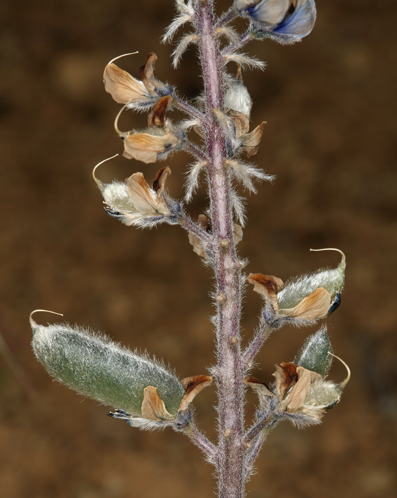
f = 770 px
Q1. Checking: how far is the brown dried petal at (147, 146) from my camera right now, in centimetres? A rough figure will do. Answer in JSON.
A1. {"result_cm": 12}

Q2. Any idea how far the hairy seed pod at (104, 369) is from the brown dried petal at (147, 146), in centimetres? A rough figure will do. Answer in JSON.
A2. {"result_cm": 4}

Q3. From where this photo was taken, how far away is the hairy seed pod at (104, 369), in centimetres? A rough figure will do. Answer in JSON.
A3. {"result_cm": 13}

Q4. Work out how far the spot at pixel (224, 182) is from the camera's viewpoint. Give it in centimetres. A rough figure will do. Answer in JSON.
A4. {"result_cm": 13}

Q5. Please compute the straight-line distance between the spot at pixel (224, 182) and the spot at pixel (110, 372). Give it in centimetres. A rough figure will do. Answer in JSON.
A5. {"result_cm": 4}

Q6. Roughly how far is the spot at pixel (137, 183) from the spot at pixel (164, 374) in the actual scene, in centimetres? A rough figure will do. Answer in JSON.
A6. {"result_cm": 3}

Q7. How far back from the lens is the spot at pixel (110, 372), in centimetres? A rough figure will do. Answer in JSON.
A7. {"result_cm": 13}

